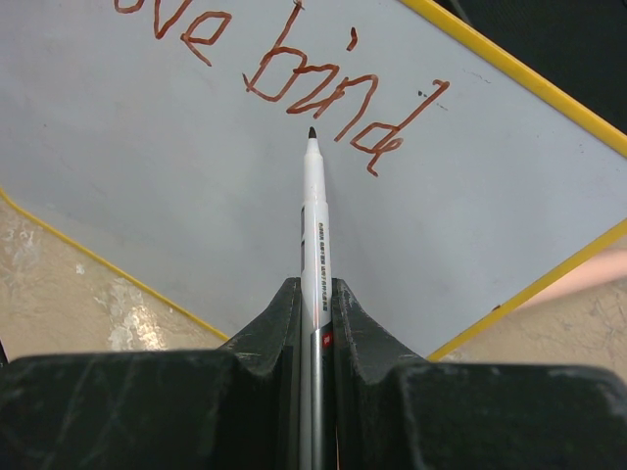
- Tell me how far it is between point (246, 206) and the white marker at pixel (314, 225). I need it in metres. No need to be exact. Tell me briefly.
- About 0.12 metres.
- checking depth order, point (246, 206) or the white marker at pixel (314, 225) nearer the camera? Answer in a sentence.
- The white marker at pixel (314, 225) is closer to the camera.
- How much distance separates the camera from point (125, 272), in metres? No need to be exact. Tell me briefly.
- 0.32 metres or so.
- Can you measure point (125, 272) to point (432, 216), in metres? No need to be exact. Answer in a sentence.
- They're about 0.25 metres apart.
